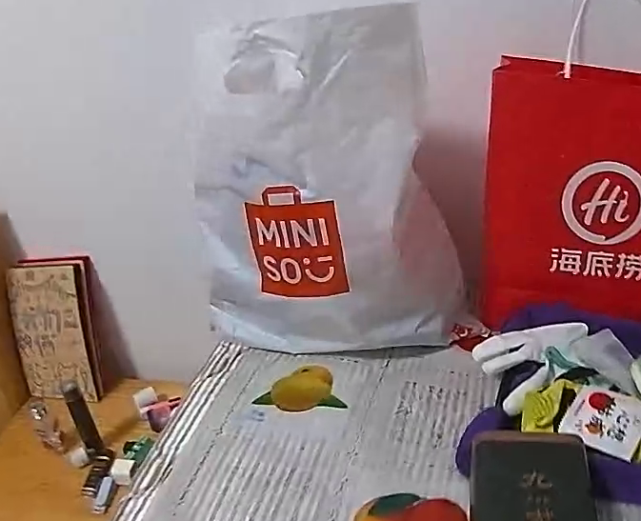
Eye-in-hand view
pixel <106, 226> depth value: 79.8 cm.
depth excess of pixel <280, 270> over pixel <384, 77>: 8.0 cm.
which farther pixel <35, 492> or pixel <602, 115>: Pixel <35, 492>.
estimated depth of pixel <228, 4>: 63.1 cm.
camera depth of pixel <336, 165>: 47.0 cm.
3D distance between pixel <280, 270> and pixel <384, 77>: 19.0 cm.
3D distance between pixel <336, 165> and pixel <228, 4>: 30.3 cm.
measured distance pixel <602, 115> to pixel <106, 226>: 64.4 cm.
